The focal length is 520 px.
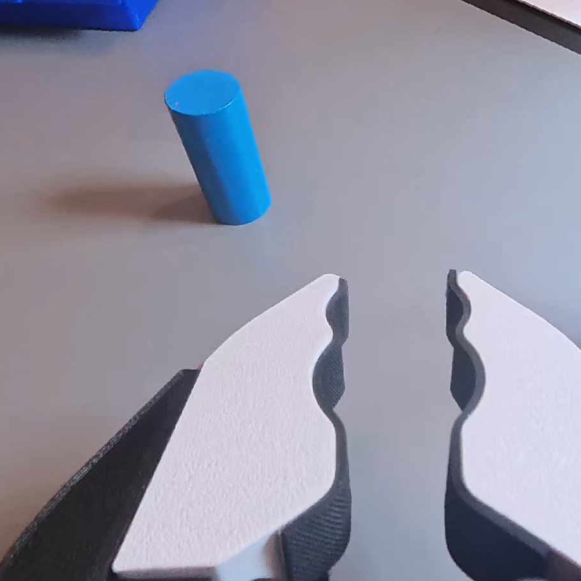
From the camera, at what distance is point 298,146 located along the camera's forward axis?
28.6cm

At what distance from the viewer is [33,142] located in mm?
319

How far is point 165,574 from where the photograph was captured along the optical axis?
0.215 feet

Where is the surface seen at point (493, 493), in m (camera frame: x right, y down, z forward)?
(0.029, 0.028, 0.066)

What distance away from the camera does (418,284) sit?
0.220 meters

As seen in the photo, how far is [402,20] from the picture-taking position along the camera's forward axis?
345 millimetres

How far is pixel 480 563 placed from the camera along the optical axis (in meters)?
0.067

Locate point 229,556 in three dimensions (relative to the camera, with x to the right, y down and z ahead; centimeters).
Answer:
(-0.6, 3.3, 6.5)

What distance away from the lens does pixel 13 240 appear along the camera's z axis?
0.277m

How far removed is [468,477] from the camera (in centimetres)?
6.9

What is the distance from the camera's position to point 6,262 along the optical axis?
0.269 meters

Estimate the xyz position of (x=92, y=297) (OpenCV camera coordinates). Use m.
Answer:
(-0.079, 0.004, 0.248)
